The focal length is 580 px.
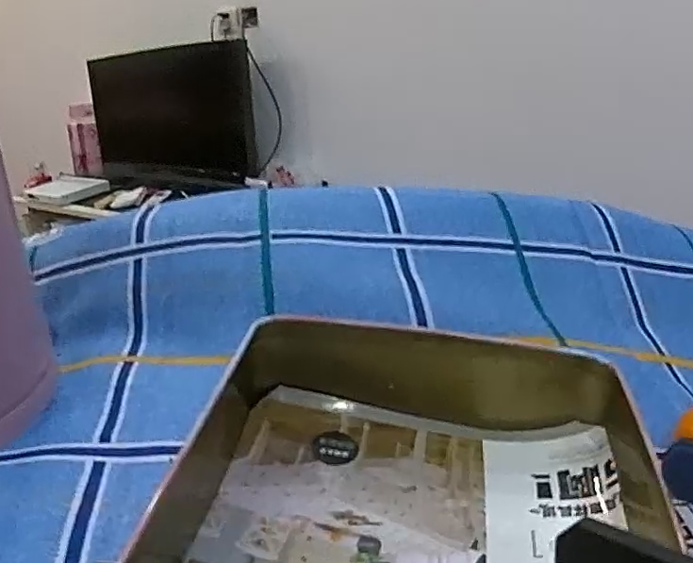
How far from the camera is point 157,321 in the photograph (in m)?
0.310

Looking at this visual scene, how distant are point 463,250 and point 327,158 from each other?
1415 millimetres

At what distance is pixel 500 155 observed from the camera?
1.424m

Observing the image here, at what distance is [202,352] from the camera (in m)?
0.293

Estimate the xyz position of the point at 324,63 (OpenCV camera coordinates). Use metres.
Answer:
(-0.039, -0.643, 1.608)

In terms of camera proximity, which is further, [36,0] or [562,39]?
[36,0]

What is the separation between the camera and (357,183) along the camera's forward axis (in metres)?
1.684

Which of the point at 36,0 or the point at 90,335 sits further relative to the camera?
the point at 36,0

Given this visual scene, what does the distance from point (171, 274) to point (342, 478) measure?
169mm

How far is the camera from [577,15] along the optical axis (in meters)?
1.196

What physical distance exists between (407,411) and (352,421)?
0.082ft

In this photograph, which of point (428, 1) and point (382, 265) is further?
point (428, 1)

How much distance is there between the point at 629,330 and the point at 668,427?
0.285ft

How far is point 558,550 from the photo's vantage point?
11.3cm

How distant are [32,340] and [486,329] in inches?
9.08

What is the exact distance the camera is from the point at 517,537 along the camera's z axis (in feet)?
0.608

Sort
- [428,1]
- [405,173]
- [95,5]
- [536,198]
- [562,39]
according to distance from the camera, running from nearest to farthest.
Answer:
[536,198], [562,39], [428,1], [405,173], [95,5]

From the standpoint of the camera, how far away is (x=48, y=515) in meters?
0.181

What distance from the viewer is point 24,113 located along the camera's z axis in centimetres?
254.8

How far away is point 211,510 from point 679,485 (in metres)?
0.156

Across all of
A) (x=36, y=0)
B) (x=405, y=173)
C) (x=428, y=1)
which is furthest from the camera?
(x=36, y=0)

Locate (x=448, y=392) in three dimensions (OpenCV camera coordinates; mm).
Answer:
(43, 45, 236)

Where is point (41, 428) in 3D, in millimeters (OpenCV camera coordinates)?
(-140, 64, 233)
